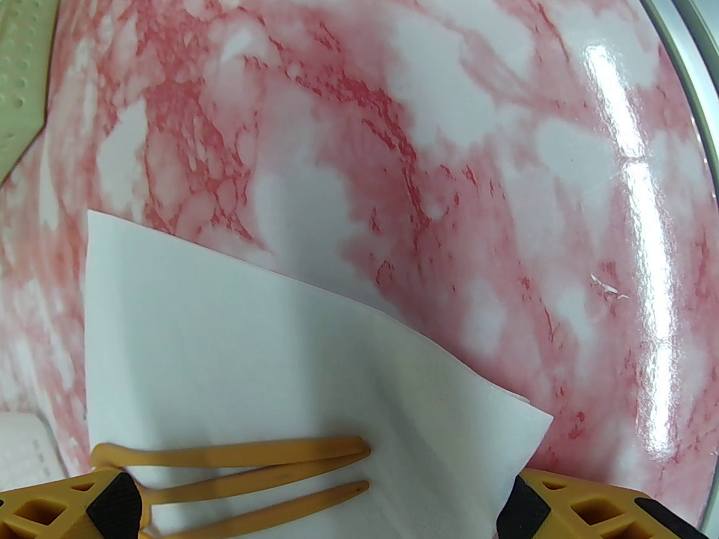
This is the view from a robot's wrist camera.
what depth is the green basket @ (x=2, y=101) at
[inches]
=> 6.4
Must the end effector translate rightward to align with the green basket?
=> nope
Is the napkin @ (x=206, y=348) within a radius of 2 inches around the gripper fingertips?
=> nope
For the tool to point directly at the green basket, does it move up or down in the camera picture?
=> up
